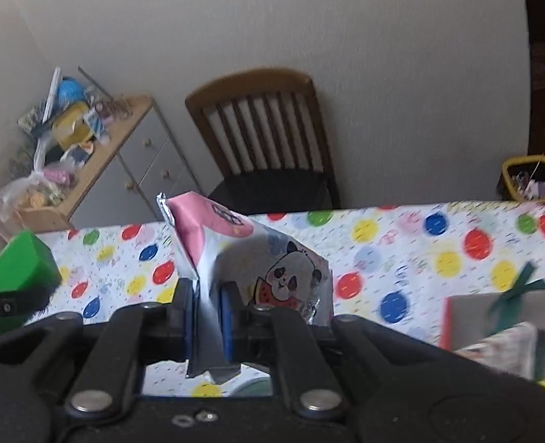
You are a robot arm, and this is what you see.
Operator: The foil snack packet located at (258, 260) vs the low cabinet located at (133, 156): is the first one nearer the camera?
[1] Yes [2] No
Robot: 1
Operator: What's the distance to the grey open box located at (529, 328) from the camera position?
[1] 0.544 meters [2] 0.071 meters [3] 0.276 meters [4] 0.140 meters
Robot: 3
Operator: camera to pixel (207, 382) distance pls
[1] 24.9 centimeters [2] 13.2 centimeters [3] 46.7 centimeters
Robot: 3
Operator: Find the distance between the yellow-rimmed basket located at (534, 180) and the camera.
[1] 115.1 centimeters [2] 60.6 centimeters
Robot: 1
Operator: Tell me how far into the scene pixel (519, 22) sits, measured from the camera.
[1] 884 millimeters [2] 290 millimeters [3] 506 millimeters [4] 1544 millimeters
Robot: 1
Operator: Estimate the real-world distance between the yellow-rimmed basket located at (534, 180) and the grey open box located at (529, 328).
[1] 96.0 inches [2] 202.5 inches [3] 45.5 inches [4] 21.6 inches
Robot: 3
